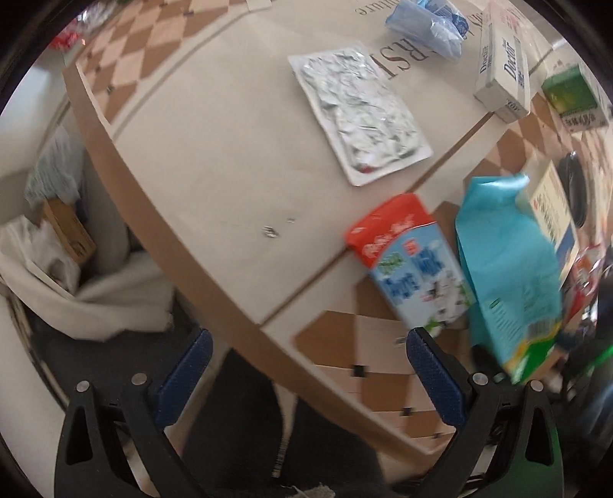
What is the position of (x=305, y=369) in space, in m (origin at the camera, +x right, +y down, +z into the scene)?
(-0.003, 0.097, 0.195)

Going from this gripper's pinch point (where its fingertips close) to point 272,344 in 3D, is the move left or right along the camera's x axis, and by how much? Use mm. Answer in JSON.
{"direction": "left", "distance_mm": 31}

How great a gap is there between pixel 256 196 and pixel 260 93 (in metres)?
0.085

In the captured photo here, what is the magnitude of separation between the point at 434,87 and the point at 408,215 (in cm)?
12.9

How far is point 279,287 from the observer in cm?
17.9

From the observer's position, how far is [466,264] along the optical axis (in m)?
0.151

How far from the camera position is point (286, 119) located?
15.3 centimetres

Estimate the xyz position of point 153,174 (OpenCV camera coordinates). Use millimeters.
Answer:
(-134, -74, 160)

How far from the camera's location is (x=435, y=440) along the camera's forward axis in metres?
0.225

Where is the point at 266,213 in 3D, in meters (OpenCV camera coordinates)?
(-0.031, -0.034, 0.168)

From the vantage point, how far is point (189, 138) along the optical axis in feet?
0.507

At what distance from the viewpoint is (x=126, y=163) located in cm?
15.7

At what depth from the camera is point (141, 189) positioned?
0.534ft

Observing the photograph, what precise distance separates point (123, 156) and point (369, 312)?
26.7 cm

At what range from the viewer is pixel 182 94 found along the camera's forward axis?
14.5 cm

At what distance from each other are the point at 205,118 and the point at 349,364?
24.3 centimetres

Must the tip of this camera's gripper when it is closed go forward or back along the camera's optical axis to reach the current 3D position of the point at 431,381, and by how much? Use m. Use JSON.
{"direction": "back", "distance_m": 0.050}

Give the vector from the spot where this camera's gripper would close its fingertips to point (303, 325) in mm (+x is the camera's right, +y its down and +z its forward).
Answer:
(-5, 17, 55)

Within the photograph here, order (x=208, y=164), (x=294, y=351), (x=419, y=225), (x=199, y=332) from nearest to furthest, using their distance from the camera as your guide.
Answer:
(x=199, y=332), (x=419, y=225), (x=208, y=164), (x=294, y=351)

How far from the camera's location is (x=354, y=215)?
16.7 cm

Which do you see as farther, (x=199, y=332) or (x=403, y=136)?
(x=403, y=136)

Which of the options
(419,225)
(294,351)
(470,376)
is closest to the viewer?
(470,376)

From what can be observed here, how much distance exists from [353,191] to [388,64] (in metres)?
0.123

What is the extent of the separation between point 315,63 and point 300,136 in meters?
0.072

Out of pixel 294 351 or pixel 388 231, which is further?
pixel 294 351

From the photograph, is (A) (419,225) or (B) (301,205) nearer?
(A) (419,225)

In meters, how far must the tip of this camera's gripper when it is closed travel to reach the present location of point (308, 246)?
0.061
